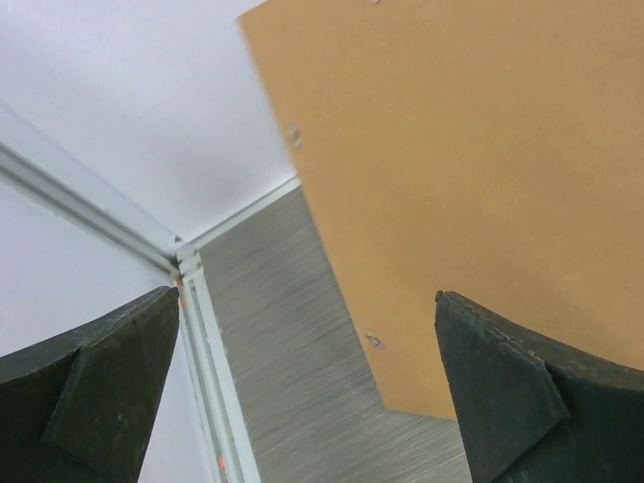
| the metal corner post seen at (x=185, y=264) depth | 71 cm. |
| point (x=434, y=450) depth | 45 cm. |
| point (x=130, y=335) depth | 11 cm. |
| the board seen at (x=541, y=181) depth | 28 cm. |
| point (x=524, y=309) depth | 33 cm. |
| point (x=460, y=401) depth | 12 cm. |
